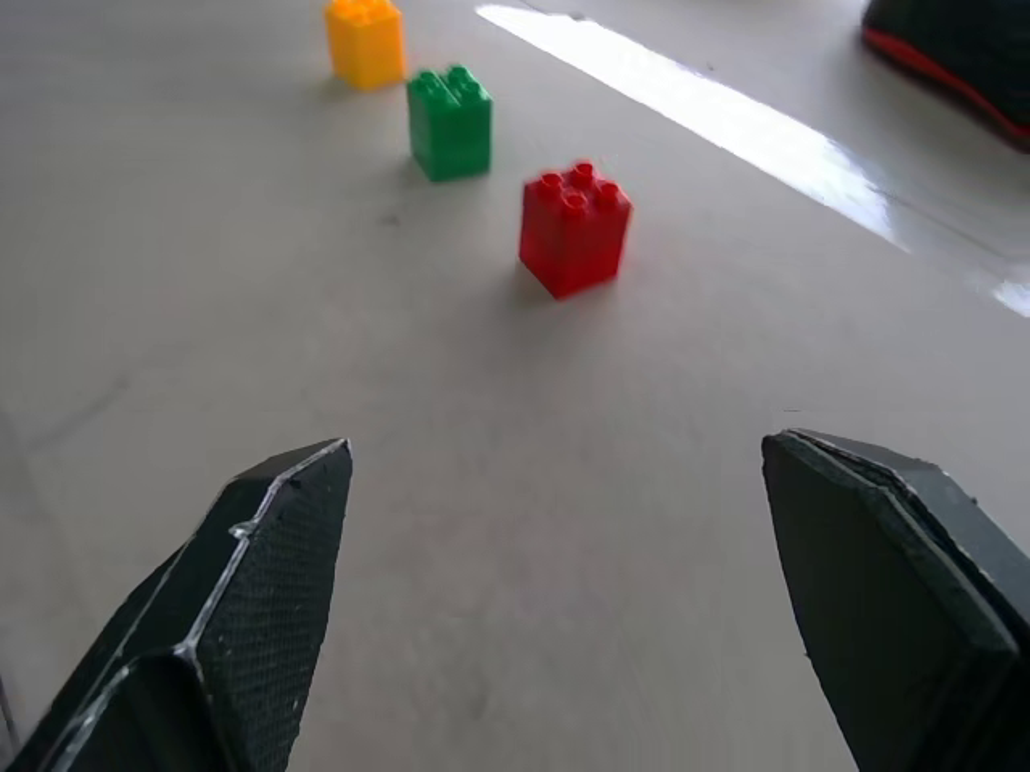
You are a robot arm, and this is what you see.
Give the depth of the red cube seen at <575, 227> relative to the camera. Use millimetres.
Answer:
around 228 millimetres
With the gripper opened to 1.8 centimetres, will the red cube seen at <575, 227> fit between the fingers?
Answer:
nope
